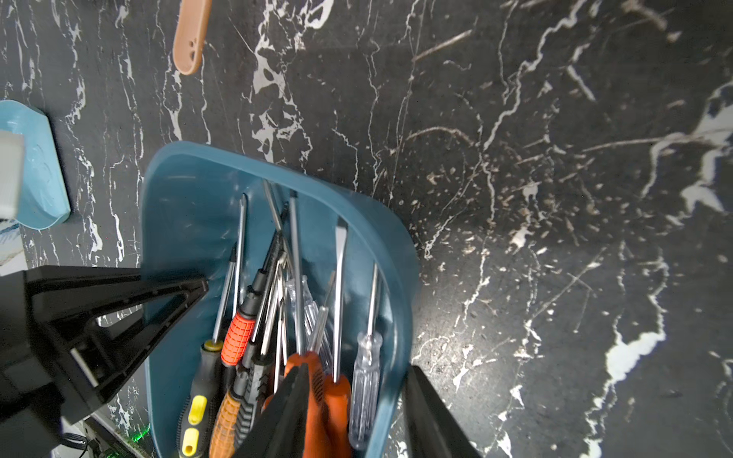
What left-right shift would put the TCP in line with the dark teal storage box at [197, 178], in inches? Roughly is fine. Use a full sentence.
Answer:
The horizontal offset in the image from the tool tip to the dark teal storage box at [197, 178] is 4 inches left.
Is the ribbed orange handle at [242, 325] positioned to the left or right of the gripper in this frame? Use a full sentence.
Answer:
With the gripper as reference, the ribbed orange handle at [242, 325] sits to the left.
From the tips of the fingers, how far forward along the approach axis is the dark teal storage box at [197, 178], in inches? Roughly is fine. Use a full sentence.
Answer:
Projected onto the approach axis, the distance from the fingertips to the dark teal storage box at [197, 178] comes to 3 inches.
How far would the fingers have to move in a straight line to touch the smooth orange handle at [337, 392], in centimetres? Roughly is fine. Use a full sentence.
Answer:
Right now, the smooth orange handle at [337, 392] is 7 centimetres from the gripper tips.
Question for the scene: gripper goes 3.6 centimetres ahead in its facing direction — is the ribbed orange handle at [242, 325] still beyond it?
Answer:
Yes.
